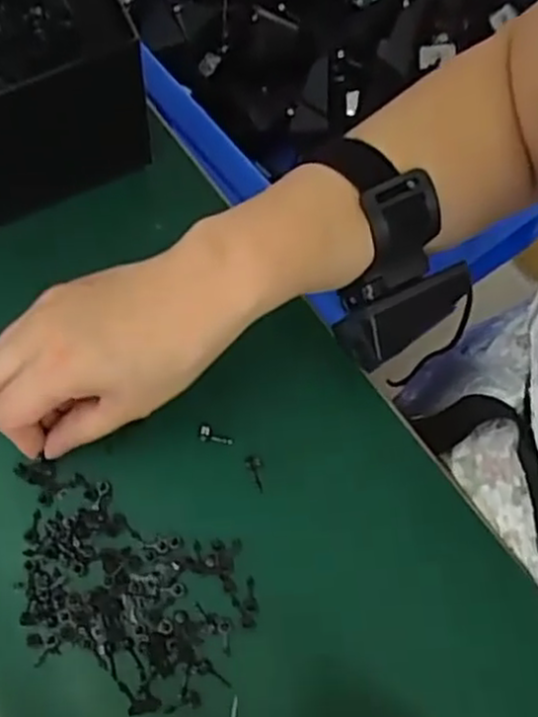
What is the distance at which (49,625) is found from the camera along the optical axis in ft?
1.05

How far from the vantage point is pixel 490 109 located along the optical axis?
0.37 meters

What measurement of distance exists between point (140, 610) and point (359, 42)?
50.2 centimetres

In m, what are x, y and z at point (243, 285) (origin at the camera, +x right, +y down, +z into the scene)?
(-0.013, -0.028, 0.314)

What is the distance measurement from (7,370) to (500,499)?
0.803ft

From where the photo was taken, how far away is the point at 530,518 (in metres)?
0.35

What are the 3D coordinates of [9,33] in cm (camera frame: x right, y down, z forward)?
(-15.7, -18.9, 44.1)

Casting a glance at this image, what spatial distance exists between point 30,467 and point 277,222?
17.0cm

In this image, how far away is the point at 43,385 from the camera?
0.30 metres

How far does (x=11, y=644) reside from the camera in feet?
1.04

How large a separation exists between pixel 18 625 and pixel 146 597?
0.06 metres

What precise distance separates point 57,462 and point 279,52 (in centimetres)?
41.9

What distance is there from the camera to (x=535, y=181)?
375 mm

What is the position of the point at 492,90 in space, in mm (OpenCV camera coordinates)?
(97, -118, 365)

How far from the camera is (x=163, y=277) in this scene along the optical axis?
0.31 m

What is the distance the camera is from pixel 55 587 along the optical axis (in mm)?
329

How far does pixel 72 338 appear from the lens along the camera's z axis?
0.30 metres
